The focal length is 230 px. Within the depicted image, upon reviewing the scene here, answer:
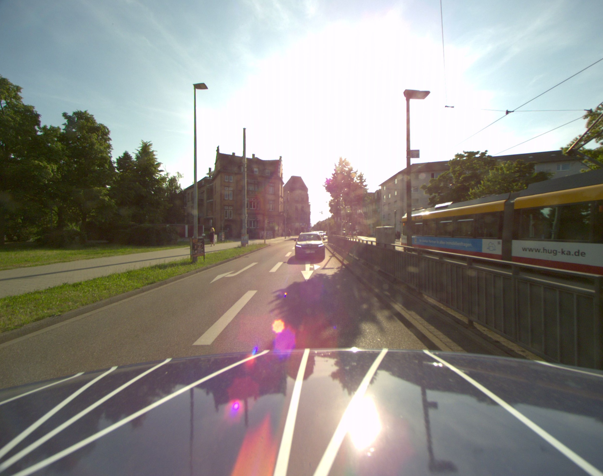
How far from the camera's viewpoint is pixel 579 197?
688 cm

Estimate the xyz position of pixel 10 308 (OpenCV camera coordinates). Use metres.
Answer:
(-6.01, 1.46, 4.97)

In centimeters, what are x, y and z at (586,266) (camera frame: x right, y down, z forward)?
(854, 86, 667)

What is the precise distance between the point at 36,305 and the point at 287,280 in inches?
241

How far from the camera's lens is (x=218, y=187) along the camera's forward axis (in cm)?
4738

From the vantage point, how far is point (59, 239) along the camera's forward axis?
57.6 feet

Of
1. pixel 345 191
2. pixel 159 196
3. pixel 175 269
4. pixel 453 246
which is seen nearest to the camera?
pixel 175 269

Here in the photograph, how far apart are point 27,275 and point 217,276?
6141 mm

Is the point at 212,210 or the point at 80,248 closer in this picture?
the point at 80,248

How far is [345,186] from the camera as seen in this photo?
14.9 m

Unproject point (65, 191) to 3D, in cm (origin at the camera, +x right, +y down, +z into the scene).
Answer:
(-2009, -401, 2020)

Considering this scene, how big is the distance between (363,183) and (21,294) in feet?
50.3

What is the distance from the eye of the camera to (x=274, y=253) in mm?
18450

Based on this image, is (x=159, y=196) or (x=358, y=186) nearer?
(x=358, y=186)

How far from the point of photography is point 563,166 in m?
44.4

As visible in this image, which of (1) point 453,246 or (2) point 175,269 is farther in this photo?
(1) point 453,246

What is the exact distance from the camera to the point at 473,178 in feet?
89.1

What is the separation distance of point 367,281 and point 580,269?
21.3ft

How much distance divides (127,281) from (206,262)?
15.3 feet

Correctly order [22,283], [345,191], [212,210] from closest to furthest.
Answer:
[22,283]
[345,191]
[212,210]

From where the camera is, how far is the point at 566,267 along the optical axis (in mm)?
7231

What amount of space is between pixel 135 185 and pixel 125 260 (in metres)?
17.2

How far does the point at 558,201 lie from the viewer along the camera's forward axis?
747 cm
